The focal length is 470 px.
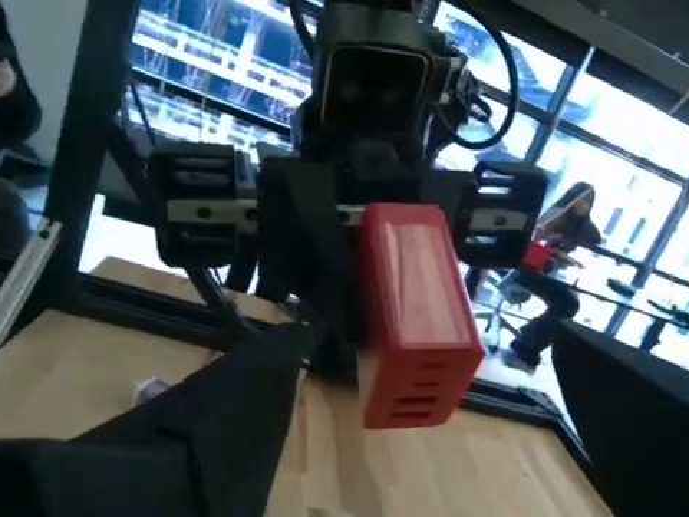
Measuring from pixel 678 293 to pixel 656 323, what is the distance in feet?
2.83

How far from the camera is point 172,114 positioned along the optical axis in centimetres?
319.0

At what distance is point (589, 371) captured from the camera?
3.38 inches

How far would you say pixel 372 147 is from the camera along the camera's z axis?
0.23 meters

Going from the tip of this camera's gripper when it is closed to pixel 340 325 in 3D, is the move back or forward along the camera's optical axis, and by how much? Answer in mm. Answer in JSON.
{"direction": "forward", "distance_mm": 49}

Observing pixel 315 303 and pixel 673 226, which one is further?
pixel 673 226

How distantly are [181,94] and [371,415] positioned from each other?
3.40 meters

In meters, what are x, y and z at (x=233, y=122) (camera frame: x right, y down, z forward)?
(-0.735, -0.910, 3.200)

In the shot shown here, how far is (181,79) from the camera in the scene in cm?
311.8

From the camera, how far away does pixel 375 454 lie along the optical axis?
527 mm

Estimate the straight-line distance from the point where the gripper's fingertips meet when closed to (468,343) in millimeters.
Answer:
16

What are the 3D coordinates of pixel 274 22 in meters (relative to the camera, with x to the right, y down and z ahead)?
(-0.437, -1.506, 3.004)

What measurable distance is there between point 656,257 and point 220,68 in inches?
143.98

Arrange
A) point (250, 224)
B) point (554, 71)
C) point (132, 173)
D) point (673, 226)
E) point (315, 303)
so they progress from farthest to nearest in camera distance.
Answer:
point (673, 226)
point (554, 71)
point (132, 173)
point (250, 224)
point (315, 303)

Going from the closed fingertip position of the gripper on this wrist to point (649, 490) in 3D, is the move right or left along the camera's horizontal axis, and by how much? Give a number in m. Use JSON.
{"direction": "right", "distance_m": 0.027}

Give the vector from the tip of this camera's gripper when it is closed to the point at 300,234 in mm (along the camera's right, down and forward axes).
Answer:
(-39, -27, 79)

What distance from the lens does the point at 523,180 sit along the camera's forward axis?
224 millimetres

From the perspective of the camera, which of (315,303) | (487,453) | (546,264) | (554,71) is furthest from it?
(554,71)

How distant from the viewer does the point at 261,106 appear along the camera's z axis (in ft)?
10.38

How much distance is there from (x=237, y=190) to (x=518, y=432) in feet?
2.06

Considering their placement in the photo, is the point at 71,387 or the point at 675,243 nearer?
the point at 71,387

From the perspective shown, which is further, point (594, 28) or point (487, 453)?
point (594, 28)

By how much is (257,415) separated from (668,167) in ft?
14.20

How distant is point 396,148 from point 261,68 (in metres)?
3.15

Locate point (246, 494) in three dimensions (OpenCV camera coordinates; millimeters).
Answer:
(-16, 38, 77)

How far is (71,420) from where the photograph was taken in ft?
1.44

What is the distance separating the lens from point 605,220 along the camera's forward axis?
3.59m
